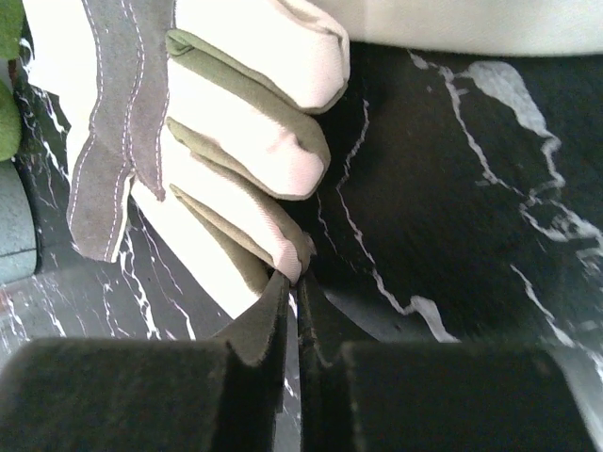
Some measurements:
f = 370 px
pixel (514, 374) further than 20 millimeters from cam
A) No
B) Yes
B
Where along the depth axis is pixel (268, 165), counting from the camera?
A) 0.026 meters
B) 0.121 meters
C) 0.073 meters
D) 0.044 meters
B
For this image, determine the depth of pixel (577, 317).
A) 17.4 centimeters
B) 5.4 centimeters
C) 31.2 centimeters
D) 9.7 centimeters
D
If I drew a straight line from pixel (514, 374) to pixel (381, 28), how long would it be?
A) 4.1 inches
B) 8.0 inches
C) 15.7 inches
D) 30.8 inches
A
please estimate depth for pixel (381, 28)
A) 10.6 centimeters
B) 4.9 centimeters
A
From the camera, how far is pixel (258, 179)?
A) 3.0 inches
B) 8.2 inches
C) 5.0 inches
C
